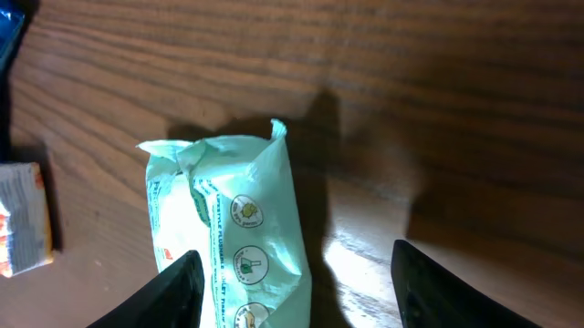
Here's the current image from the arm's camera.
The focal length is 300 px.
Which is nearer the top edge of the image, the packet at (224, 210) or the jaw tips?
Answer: The packet at (224, 210) is closer to the top edge than the jaw tips.
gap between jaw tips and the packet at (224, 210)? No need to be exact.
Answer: Close to 1 inch.
